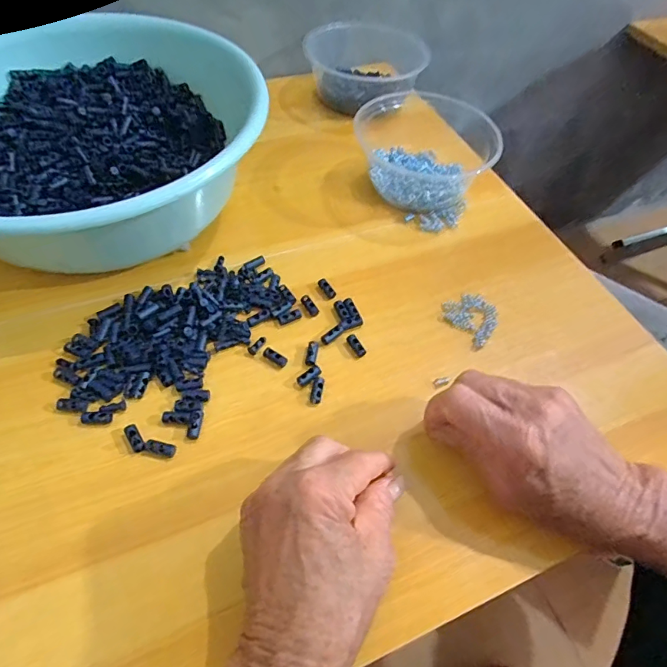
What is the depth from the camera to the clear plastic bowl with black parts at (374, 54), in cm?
53.5
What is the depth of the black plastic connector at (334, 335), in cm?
35.1
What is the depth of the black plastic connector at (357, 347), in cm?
34.7
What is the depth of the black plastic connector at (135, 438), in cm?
29.7
